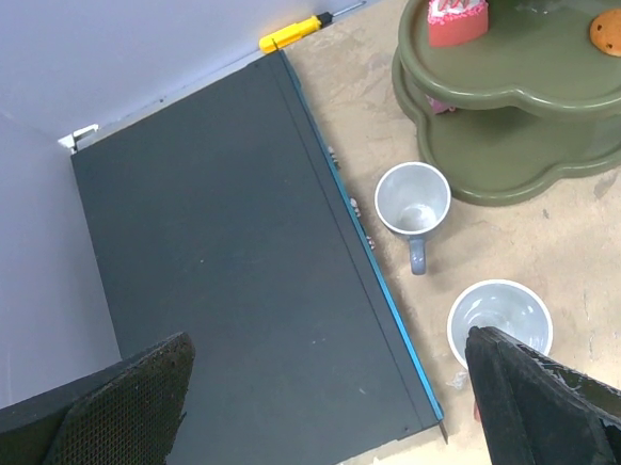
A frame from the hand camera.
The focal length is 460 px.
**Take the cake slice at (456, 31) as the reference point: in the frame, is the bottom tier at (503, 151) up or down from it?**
Down.

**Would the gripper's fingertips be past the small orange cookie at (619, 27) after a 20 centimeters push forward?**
No.

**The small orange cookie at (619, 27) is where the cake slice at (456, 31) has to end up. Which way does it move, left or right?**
Right.

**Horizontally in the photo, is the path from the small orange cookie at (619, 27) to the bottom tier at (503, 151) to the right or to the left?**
Left.

